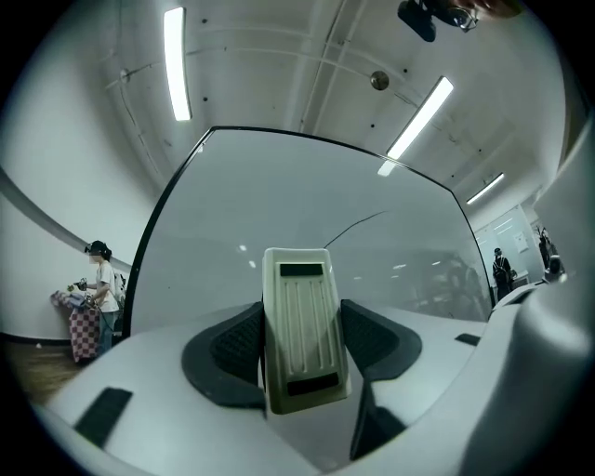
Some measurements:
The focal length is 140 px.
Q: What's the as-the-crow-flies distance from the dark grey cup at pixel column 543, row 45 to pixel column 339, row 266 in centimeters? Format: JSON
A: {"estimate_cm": null}
Q: What's the range from the camera to pixel column 321, row 108 in centimeters? Format: JSON
A: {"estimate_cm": 154.2}
Q: What depth does the camera see the eraser at in centimeters? Format: JSON
A: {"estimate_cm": 8.3}
